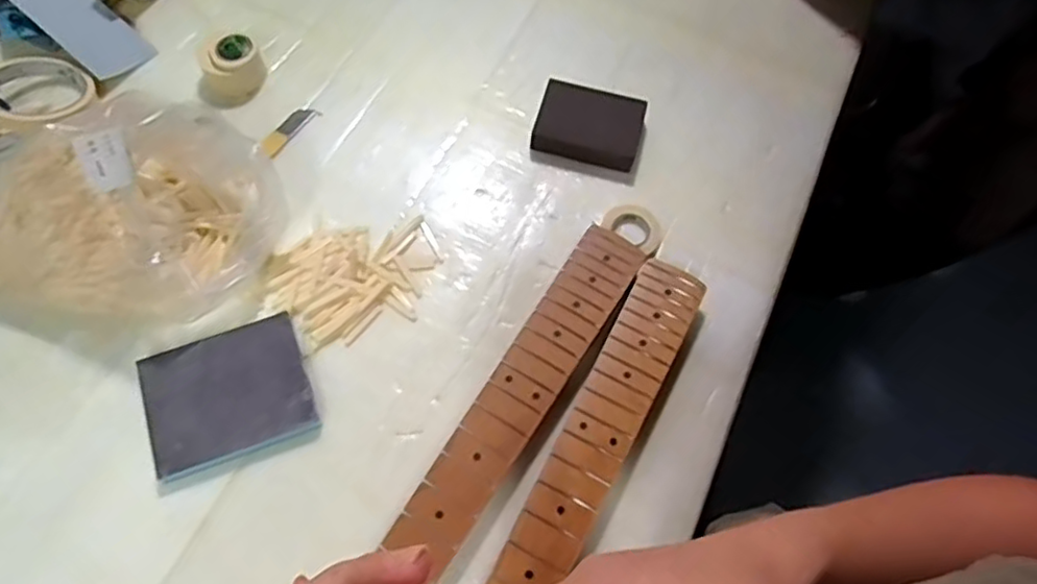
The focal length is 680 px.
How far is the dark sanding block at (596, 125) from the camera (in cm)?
64.5
